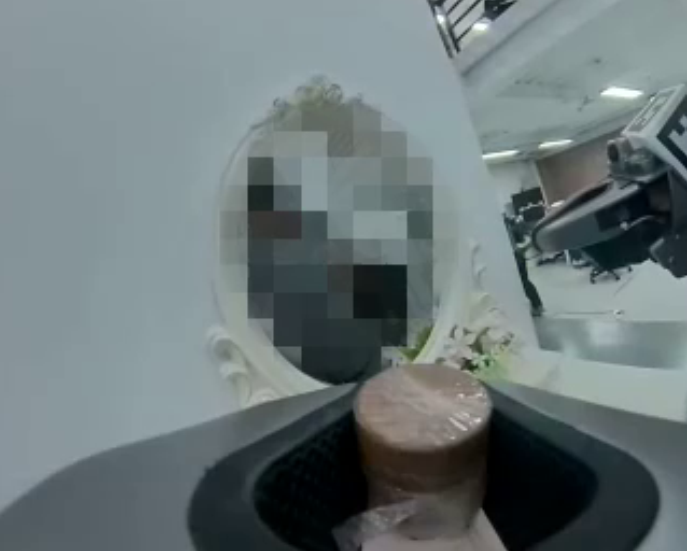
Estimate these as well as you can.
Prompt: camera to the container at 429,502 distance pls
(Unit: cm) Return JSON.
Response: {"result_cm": 9.6}

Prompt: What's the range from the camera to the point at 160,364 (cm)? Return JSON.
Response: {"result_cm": 54.3}

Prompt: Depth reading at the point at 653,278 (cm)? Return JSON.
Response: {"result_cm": 282.4}

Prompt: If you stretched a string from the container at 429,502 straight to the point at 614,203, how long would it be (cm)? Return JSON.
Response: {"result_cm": 25.8}

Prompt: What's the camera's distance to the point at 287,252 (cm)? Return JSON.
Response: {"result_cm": 63.9}

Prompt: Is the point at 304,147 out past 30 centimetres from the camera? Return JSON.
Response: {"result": true}

